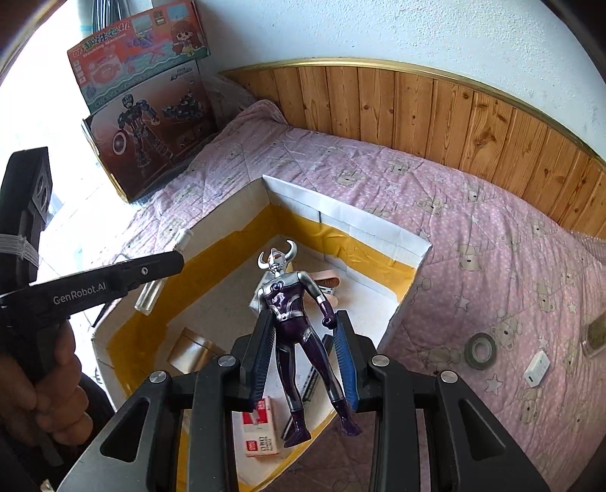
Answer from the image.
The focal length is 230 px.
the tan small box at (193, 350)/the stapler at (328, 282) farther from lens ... the stapler
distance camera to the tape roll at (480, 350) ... 8 inches
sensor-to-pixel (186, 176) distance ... 22 inches
